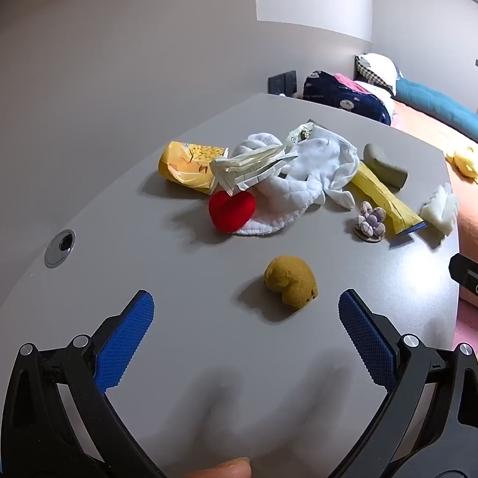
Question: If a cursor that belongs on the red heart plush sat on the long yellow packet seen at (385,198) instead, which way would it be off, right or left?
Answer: Right.

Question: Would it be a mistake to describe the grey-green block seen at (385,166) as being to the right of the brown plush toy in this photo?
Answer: No.

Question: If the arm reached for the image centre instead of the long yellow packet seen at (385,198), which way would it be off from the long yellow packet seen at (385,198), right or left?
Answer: Left.

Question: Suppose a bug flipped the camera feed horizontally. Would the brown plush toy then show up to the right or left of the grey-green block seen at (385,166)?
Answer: Right.

